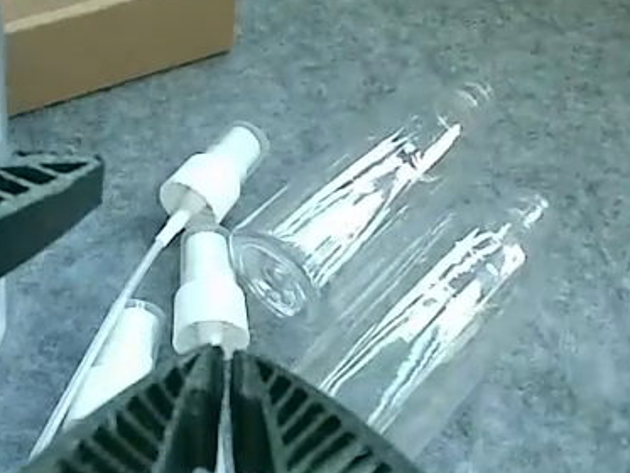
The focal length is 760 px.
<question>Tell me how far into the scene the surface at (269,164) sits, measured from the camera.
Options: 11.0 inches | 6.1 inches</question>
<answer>11.0 inches</answer>
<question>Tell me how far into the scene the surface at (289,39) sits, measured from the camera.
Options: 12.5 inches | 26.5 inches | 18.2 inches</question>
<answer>12.5 inches</answer>
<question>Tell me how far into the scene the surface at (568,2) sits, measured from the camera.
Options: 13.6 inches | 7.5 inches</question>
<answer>13.6 inches</answer>
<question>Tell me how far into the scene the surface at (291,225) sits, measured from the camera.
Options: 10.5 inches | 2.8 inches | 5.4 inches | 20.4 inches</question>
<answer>10.5 inches</answer>
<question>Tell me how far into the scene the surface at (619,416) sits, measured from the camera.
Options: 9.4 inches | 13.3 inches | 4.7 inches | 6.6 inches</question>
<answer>9.4 inches</answer>
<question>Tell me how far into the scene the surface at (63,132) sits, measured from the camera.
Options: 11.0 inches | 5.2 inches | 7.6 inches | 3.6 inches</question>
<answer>11.0 inches</answer>
